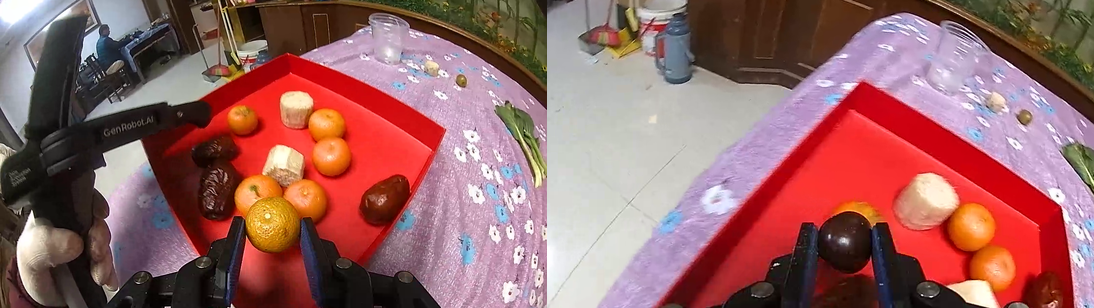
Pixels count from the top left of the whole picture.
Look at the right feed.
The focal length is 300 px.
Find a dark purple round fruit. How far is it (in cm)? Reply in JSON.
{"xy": [845, 248], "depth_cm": 11.4}
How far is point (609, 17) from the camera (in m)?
1.413
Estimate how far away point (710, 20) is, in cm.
133.7
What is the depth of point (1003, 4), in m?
1.121
